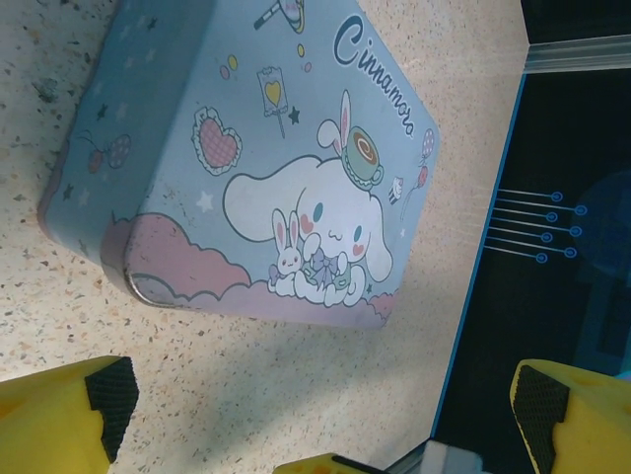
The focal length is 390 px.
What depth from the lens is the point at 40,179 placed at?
0.470ft

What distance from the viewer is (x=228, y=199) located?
0.394 feet

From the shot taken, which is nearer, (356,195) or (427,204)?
(356,195)

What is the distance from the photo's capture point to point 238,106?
11.6cm

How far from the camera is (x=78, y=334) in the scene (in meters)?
0.164

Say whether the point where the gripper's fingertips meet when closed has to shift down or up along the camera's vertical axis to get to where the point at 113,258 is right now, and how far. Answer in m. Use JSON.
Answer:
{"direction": "up", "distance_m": 0.028}

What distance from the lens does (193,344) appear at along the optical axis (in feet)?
0.704

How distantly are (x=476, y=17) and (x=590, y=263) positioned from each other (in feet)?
1.415

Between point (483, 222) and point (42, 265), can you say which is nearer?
point (42, 265)

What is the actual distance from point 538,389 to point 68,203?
0.481 ft

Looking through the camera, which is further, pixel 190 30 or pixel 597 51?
pixel 597 51

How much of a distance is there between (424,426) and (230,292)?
594mm

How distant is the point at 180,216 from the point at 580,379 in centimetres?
10.3

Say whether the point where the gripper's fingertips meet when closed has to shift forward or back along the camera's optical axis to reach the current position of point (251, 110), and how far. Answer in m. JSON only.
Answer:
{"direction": "forward", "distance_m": 0.027}

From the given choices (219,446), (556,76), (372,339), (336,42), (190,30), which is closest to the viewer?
(190,30)

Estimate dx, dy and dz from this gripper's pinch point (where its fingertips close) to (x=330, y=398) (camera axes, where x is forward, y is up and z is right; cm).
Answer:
(25.8, -11.4, 1.3)

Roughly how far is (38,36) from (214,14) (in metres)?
0.077

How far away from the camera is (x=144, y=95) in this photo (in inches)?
4.54

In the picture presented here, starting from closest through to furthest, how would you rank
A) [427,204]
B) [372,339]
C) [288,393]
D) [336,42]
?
[336,42] → [288,393] → [372,339] → [427,204]

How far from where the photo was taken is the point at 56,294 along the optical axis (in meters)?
0.155

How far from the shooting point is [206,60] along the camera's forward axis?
4.12 inches

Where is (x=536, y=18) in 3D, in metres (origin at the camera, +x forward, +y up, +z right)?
(0.643, 0.369, 0.375)

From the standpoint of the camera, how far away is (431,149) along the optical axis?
23.4cm

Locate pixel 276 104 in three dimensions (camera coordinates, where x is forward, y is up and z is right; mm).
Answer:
(127, 44, -13)

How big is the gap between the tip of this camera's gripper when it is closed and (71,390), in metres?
0.052

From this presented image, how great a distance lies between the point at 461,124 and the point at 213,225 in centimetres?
44.6

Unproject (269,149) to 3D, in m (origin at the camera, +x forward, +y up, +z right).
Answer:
(0.129, 0.029, -0.015)
